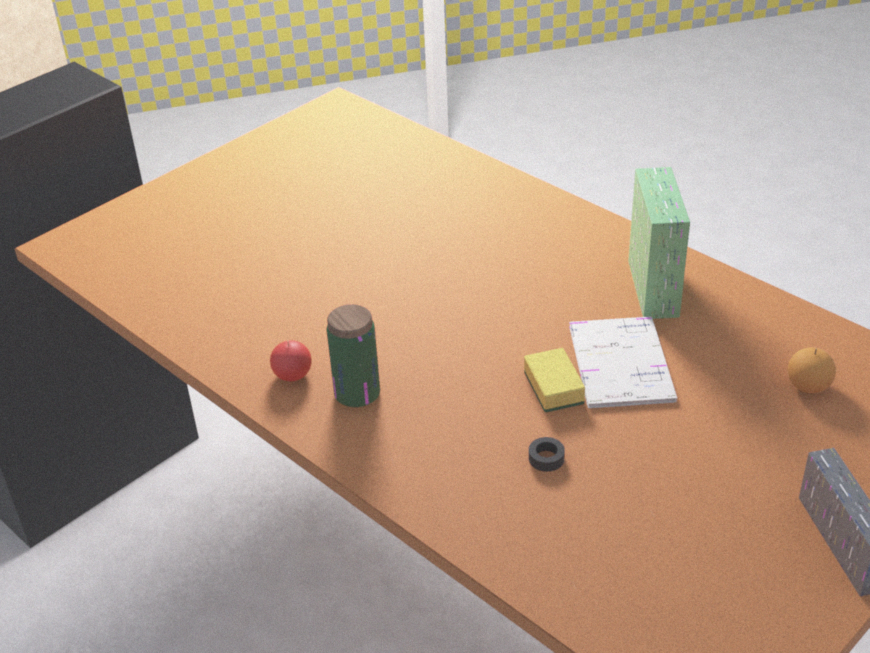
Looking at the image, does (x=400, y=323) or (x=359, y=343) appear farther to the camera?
(x=400, y=323)

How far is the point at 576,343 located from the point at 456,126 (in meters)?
2.409

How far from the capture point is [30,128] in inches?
92.73

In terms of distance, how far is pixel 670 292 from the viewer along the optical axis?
199.5 centimetres

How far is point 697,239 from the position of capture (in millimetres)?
3687

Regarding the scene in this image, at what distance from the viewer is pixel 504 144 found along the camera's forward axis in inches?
163.82

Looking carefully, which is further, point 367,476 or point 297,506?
point 297,506

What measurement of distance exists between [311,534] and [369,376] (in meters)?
1.075

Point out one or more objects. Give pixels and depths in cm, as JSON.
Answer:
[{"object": "box", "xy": [658, 242], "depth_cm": 193.2}, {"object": "book", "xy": [621, 363], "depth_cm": 193.1}]

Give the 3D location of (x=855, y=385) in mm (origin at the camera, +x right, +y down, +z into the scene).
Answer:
(649, 91, 1884)

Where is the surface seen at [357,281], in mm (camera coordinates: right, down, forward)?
(-136, -78, 2140)

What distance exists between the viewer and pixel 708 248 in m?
3.647

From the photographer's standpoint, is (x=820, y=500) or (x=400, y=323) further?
(x=400, y=323)

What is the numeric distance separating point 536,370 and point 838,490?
0.493m

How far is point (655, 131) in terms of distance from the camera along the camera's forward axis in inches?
164.85

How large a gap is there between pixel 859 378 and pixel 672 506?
41.6cm

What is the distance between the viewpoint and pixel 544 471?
1.767 m

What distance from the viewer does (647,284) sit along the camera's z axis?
198.3 centimetres
